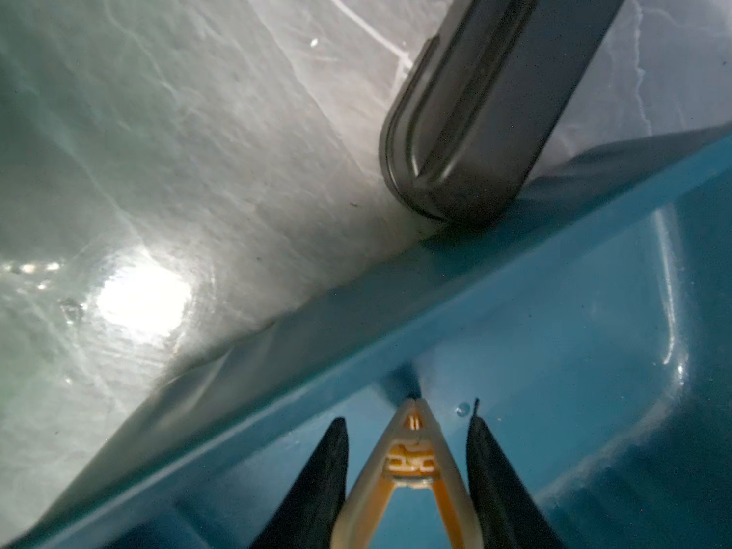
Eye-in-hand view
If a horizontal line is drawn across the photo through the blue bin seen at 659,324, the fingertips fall below it.
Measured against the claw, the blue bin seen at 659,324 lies right.
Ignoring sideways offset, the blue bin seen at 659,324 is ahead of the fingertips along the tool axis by 2.4 inches.
